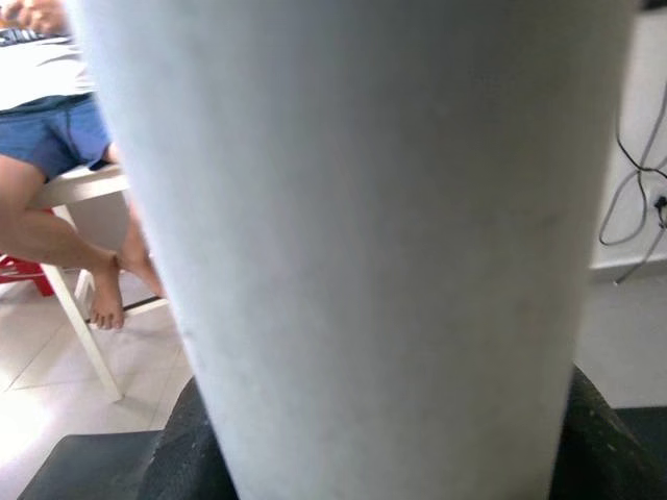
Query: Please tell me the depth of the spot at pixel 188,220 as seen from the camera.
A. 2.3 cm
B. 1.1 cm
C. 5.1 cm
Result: C. 5.1 cm
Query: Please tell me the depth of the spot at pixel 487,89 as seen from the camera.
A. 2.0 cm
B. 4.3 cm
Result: B. 4.3 cm
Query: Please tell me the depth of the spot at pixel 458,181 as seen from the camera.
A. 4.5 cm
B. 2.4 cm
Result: A. 4.5 cm
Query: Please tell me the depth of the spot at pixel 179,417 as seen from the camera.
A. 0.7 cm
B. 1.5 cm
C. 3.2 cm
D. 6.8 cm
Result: D. 6.8 cm
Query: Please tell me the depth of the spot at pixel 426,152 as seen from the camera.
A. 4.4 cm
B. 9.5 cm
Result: A. 4.4 cm
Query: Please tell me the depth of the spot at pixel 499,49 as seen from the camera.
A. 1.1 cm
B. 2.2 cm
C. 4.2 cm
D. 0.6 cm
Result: C. 4.2 cm
